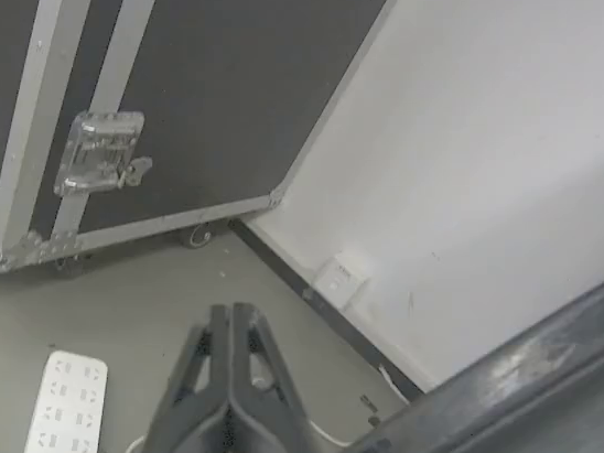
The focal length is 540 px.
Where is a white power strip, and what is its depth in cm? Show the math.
Position in the image: (63, 427)
Opposite edges: (30, 427), (98, 442)
Span in pixels = √((98 − 30)² + (442 − 427)²) = 70 px
True span ≈ 9.6 cm
Distance = focal length × true span ÷ span in pixels = 540 × 9.6 ÷ 70 = 74.1 cm
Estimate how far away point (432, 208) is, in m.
1.146
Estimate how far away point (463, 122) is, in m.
1.072
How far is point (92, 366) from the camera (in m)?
0.872
